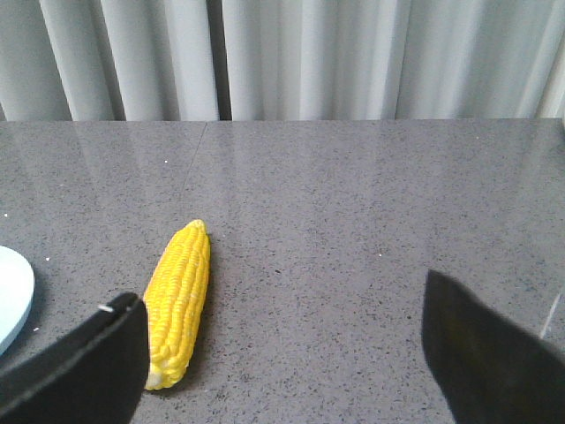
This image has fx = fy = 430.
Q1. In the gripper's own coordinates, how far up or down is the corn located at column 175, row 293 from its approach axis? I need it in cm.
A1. 11 cm down

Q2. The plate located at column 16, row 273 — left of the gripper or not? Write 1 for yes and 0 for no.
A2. 1

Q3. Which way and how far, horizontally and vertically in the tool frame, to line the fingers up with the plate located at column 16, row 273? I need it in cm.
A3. 25 cm to the left and 13 cm down

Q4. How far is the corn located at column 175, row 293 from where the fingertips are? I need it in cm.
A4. About 24 cm

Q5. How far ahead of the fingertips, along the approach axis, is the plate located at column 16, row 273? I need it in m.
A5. About 0.26 m

